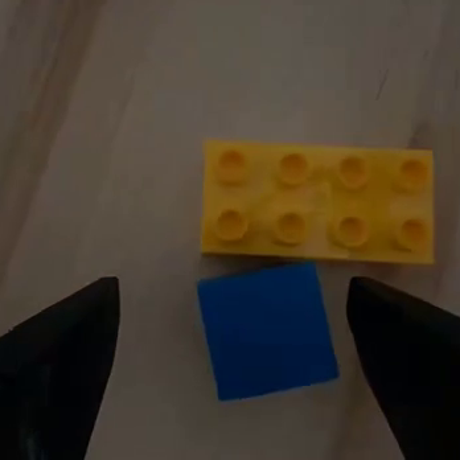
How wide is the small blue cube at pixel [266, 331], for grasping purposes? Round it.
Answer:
Roughly 0.03 m
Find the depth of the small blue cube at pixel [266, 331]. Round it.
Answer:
Roughly 0.10 m
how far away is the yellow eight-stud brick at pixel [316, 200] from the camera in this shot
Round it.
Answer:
Roughly 0.12 m
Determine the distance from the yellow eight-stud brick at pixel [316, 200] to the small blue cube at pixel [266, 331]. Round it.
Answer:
Roughly 0.04 m
